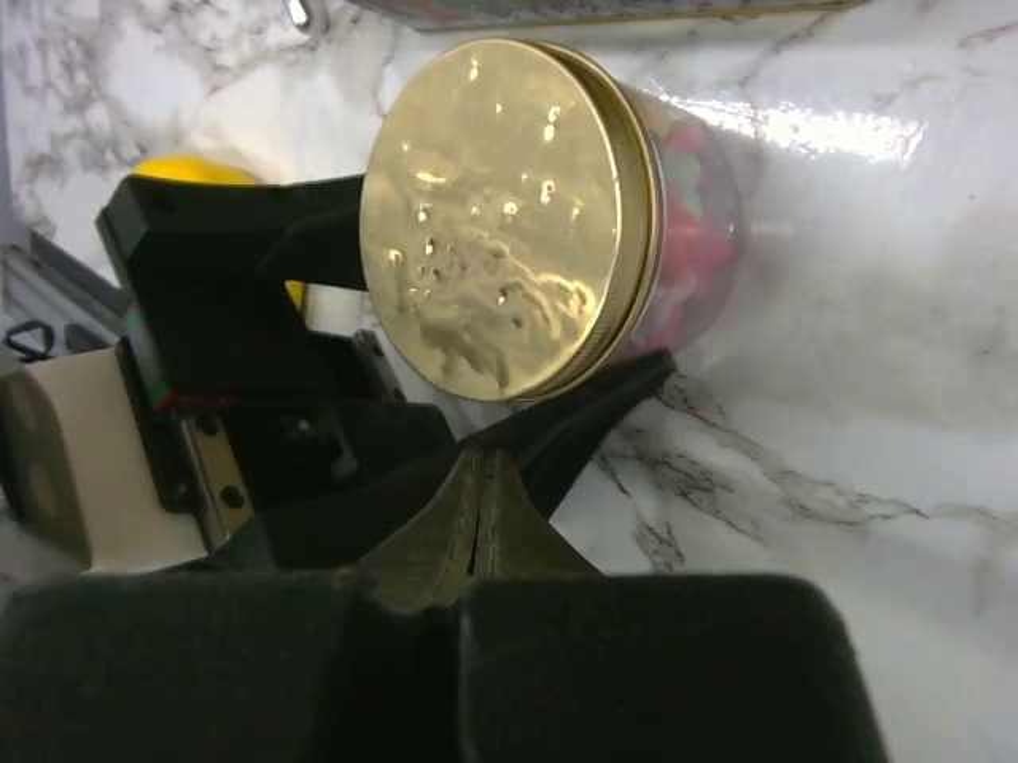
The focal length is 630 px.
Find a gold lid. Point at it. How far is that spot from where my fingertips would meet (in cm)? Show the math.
Where the fingertips would meet: at (487, 467), depth ≈ 14.9 cm
Gold lid: at (506, 202), depth ≈ 13.8 cm
Forward = object depth - fingertip depth = 13.8 - 14.9 = -1.1 cm
Right of the fingertips ≈ 0.5 cm
Down from the fingertips ≈ -6.0 cm
Distance = √(forward² + right² + down²) = √((-1.1)² + 0.5² + (-6.0)²) = 6.1 cm
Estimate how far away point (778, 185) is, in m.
0.163
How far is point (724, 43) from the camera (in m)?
0.166
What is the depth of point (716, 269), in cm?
16.5
